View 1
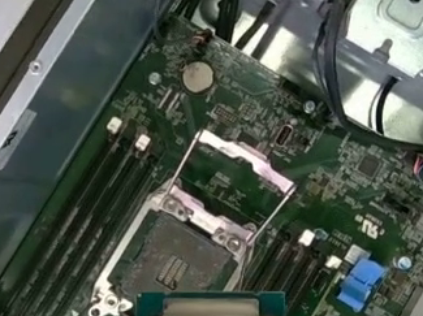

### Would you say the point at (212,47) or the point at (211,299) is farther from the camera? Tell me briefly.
Probably the point at (212,47).

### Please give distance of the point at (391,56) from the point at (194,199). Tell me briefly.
It comes to 5.4 in.

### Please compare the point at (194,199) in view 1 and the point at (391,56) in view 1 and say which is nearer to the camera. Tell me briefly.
It looks like the point at (391,56) in view 1 is nearer.

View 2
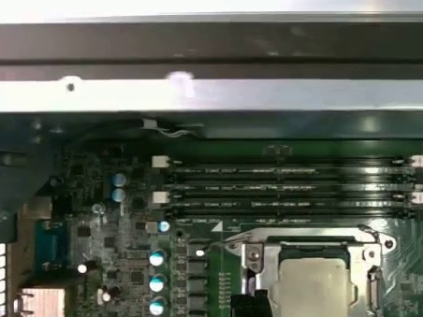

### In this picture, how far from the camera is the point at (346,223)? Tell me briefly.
Close to 8.6 in.

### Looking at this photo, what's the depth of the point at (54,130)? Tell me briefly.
The camera is 6.9 in from the point at (54,130).

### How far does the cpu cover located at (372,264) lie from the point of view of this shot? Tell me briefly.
Maybe 8.4 in.

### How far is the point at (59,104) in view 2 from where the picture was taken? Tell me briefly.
Somewhere near 3.1 in.

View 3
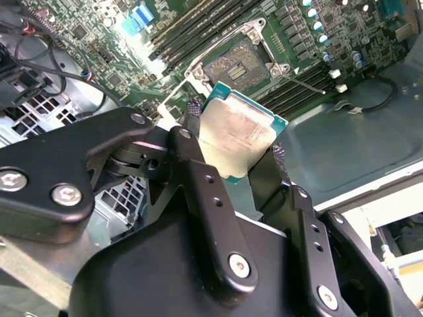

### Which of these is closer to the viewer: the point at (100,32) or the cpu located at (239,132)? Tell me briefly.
That would be the cpu located at (239,132).

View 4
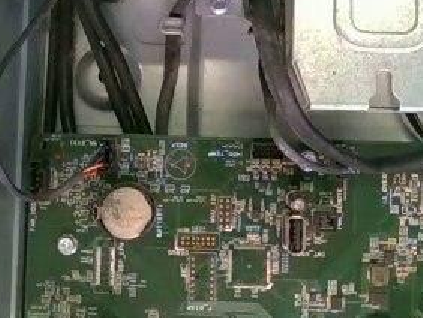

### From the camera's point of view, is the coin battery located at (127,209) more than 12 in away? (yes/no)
no

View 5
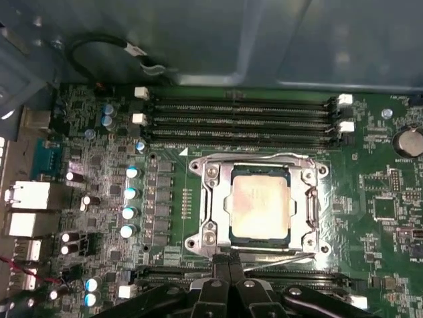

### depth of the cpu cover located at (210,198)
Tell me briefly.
The depth is 7.4 in.

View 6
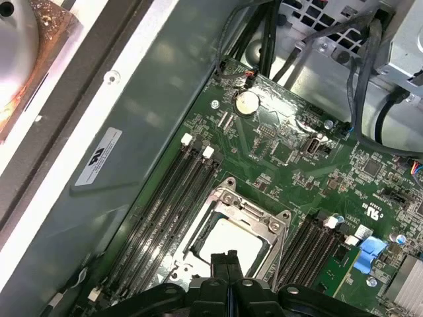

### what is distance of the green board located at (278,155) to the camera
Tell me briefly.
9.0 in or so.

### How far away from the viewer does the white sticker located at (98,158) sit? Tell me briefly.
Depth: 4.7 in.

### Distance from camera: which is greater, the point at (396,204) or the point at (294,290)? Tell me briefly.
I think the point at (396,204).

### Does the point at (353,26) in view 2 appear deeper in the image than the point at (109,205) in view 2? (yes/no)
no

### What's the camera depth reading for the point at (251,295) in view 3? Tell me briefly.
Estimated at 2.6 in.

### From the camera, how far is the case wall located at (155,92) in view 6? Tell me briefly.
Estimated at 5.5 in.

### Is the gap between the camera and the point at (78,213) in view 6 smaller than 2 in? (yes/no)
no

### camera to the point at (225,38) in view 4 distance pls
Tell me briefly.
Estimated at 9.8 in.

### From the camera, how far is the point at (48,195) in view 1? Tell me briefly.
Roughly 12.7 in.

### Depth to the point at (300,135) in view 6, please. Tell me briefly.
The camera is 9.0 in from the point at (300,135) in view 6.

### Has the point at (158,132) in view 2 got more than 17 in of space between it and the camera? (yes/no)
no

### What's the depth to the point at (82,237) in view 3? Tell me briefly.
Around 2.6 in.

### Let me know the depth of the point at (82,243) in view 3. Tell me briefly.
Estimated at 2.5 in.

